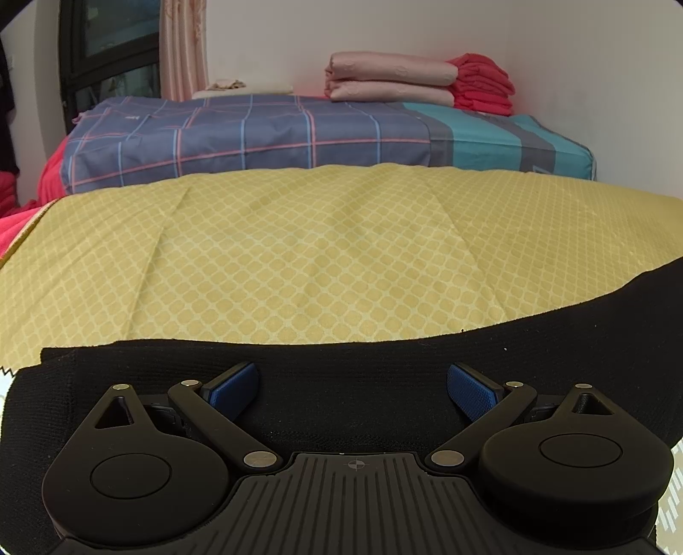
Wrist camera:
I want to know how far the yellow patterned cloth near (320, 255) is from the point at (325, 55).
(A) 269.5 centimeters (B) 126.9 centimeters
B

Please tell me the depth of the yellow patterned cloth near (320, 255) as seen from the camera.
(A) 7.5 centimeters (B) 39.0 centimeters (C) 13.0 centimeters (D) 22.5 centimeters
D

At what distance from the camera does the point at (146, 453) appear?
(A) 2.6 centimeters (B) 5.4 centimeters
B

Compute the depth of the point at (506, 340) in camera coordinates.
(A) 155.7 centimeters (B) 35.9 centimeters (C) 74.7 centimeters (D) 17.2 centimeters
D

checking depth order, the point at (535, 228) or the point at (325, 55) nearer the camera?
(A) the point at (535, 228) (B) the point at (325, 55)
A

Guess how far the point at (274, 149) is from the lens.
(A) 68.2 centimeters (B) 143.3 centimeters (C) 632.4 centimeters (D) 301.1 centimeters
A

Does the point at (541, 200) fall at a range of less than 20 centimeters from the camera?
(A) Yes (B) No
B

